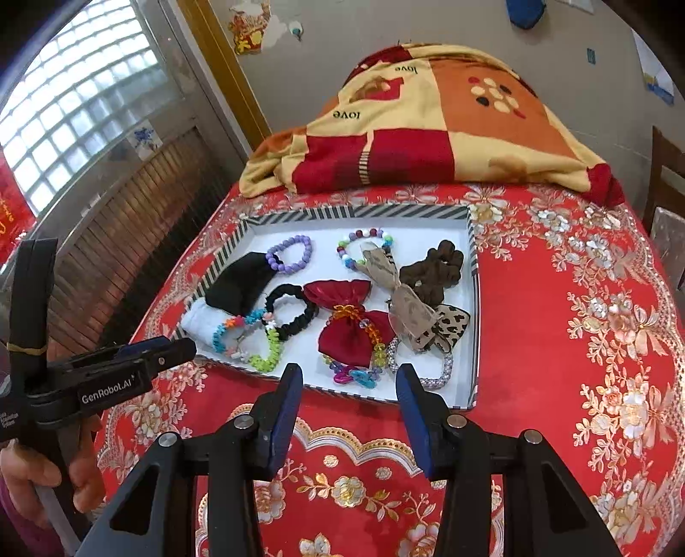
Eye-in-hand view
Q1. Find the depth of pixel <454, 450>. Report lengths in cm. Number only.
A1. 6.8

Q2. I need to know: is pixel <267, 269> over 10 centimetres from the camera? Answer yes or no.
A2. Yes

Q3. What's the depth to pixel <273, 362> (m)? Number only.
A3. 0.254

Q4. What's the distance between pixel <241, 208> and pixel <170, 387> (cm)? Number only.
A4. 37.2

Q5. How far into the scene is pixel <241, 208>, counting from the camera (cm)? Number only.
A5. 48.9

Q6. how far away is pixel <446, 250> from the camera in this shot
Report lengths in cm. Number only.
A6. 24.7

